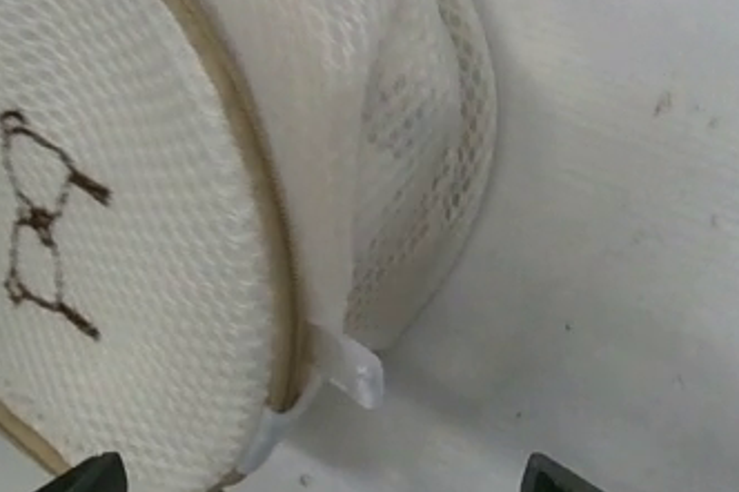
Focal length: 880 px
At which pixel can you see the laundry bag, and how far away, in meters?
(110,217), 0.194 metres

